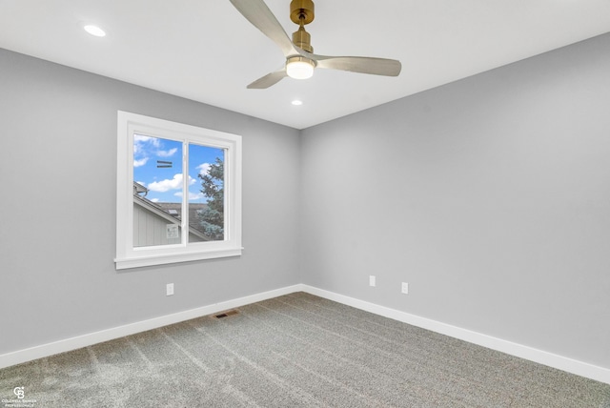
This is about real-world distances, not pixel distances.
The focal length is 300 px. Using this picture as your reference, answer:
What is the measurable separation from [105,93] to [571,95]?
156 inches

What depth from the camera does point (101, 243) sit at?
9.07ft

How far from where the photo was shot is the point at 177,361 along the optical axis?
7.89ft

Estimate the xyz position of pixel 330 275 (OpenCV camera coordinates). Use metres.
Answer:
(0.35, 0.98, 4.10)

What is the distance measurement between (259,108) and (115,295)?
253 centimetres

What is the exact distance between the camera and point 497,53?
2.40 meters

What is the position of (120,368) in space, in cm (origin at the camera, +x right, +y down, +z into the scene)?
(-142, 127, 229)

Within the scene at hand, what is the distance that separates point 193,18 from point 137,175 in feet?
6.04

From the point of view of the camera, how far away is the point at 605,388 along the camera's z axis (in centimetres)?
205

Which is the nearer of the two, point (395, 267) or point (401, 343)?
point (401, 343)

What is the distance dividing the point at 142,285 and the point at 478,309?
3.26m

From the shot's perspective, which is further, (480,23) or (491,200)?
(491,200)

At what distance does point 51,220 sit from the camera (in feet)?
8.31

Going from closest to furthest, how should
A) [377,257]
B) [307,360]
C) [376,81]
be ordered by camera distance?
[307,360], [376,81], [377,257]

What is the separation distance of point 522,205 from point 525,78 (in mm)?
1062

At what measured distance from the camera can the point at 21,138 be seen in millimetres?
2412

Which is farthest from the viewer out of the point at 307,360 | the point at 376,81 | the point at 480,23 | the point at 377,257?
the point at 377,257

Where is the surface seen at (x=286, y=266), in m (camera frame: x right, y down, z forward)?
(-0.27, 0.91, 4.34)

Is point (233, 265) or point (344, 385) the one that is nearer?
point (344, 385)

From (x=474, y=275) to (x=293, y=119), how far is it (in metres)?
2.84

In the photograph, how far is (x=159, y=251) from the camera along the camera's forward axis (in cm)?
317

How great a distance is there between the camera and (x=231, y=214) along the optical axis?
3.77 meters

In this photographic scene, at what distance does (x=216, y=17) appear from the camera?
6.40 feet
